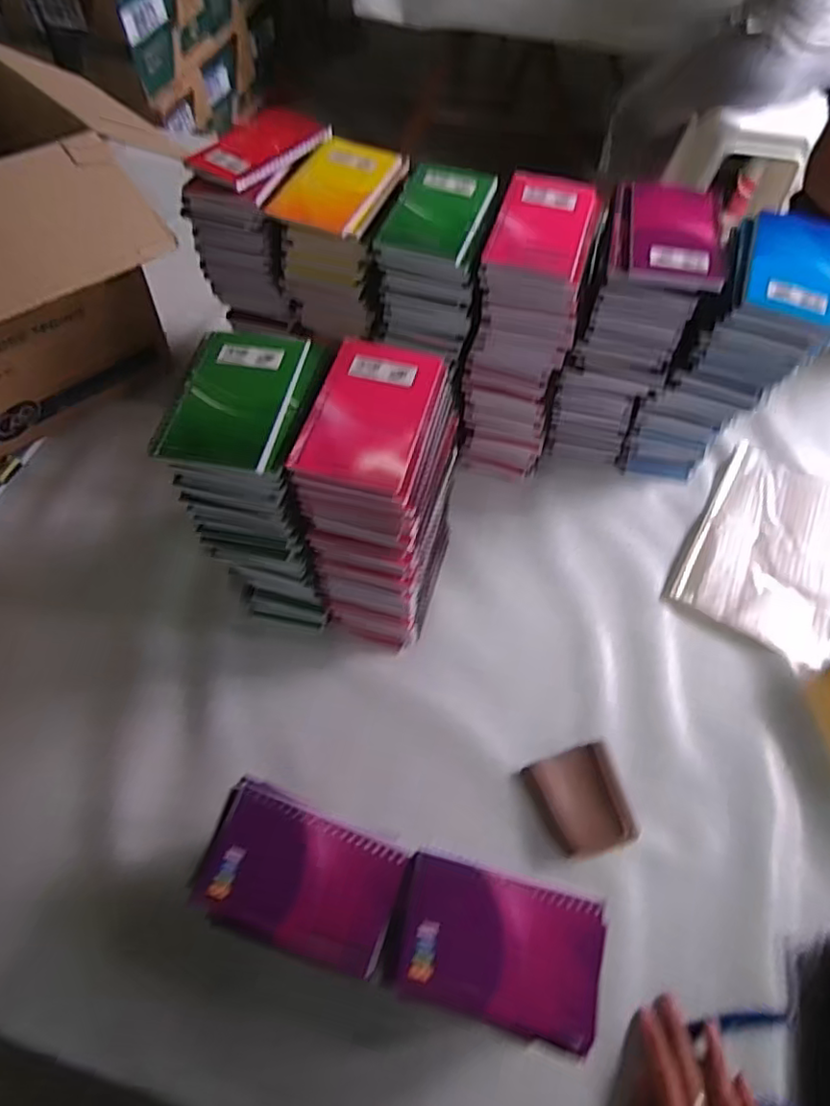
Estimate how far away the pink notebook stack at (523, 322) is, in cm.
67.6
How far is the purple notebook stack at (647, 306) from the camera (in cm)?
67.3
